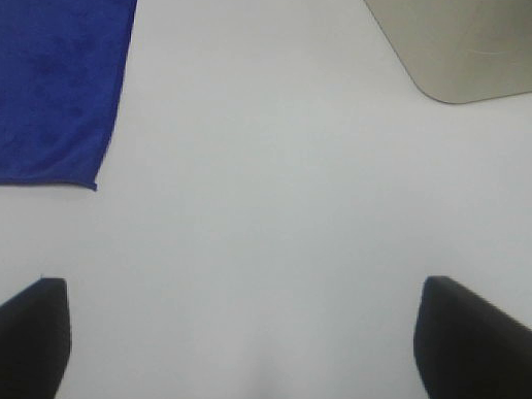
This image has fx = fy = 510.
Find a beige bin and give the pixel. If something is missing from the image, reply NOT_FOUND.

(x=460, y=24)

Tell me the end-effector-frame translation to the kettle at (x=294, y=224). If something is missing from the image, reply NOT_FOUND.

NOT_FOUND

